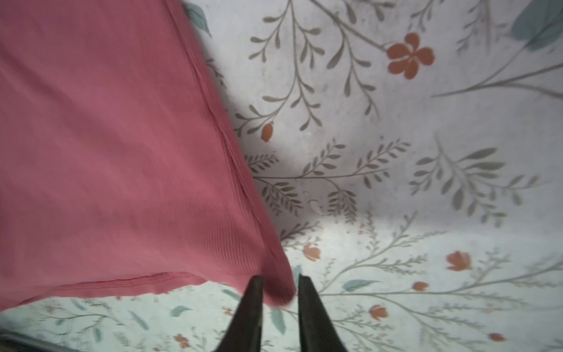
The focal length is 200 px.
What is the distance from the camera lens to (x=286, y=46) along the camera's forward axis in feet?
0.356

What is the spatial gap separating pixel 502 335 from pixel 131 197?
0.247 metres

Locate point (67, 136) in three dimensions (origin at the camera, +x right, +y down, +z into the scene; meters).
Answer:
(-0.156, -0.027, 0.146)

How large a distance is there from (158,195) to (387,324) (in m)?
0.175

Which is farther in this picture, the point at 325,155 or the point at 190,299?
the point at 190,299

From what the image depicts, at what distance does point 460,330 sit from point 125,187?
0.234 meters

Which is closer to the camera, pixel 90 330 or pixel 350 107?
pixel 350 107

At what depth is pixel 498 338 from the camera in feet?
0.380

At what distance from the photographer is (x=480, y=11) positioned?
83 millimetres

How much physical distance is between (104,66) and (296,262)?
173 millimetres

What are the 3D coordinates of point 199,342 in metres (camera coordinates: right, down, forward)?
(-0.081, 0.154, 0.201)

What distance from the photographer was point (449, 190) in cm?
10.4

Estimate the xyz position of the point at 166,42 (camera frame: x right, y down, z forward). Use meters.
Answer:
(-0.070, -0.075, 0.120)

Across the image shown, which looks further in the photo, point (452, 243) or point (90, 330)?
point (90, 330)

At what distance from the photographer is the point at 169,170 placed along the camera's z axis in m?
0.137

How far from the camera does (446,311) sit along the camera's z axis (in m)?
0.121

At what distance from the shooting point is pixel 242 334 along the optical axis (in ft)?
0.204

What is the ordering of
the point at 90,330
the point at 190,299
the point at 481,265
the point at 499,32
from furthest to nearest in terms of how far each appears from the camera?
the point at 90,330
the point at 190,299
the point at 481,265
the point at 499,32

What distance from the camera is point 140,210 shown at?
0.489 ft

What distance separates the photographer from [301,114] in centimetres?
11.6

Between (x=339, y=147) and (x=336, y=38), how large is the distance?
5.2cm

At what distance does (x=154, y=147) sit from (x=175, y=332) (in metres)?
0.186

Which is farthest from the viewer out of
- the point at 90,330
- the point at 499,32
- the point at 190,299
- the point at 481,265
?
the point at 90,330
